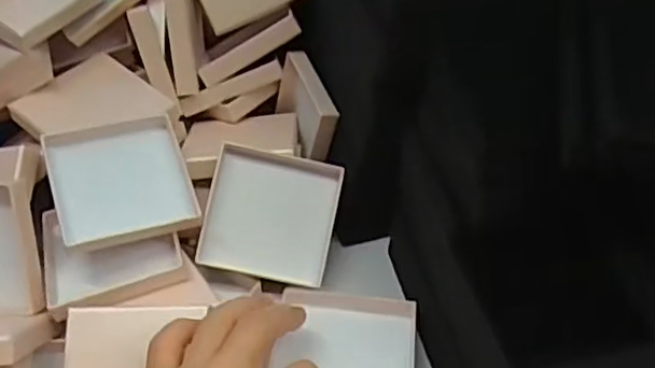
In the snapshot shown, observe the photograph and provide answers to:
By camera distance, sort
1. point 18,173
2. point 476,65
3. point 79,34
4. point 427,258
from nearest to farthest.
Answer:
point 476,65, point 427,258, point 18,173, point 79,34

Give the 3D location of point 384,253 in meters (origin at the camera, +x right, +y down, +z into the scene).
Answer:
(0.036, 0.045, 0.438)

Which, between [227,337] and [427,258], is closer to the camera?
[227,337]

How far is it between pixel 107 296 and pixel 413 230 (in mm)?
173

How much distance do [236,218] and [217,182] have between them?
0.082 feet

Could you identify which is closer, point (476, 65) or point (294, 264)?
point (476, 65)

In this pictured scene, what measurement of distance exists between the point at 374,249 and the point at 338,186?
5.4cm

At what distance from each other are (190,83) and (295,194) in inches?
4.43

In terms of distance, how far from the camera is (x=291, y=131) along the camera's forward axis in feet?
1.587

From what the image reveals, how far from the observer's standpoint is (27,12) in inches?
16.19

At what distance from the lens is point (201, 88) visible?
464mm

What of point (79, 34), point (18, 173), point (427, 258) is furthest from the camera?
point (79, 34)

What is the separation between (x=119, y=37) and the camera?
18.50 inches

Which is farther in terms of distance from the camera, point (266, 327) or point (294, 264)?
point (294, 264)

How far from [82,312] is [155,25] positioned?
7.66 inches

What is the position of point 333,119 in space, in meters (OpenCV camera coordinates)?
(0.004, -0.040, 0.424)

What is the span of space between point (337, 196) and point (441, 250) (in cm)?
8.8

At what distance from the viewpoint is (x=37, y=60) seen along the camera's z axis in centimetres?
42.6

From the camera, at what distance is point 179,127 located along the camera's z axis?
45.8 centimetres

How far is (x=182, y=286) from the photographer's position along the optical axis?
38.5cm

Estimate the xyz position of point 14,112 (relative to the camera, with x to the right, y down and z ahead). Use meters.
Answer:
(-0.199, -0.046, 0.434)

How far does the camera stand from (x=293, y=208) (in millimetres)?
416

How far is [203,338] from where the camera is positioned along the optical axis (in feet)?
1.044
